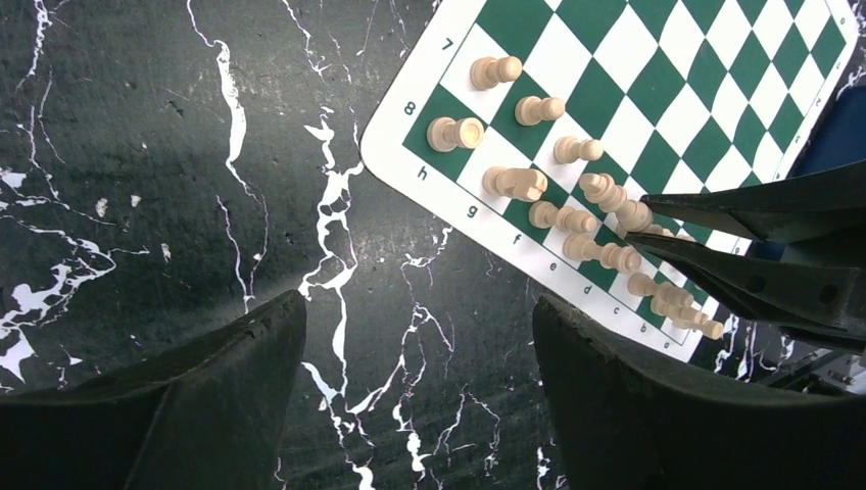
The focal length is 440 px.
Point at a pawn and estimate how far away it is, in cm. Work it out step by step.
Location: (536, 109)
Endpoints: (515, 111), (564, 111)
Size in the image = 564 − 515 = 49 px
True size ≈ 2.7 cm
Distance = focal length × true size / size in the image = 440 × 2.7 / 49 = 24.2 cm
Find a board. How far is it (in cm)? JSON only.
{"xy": [692, 81], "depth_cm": 30.0}
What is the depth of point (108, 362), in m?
0.186
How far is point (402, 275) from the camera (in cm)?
23.8
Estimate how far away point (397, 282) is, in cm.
23.7
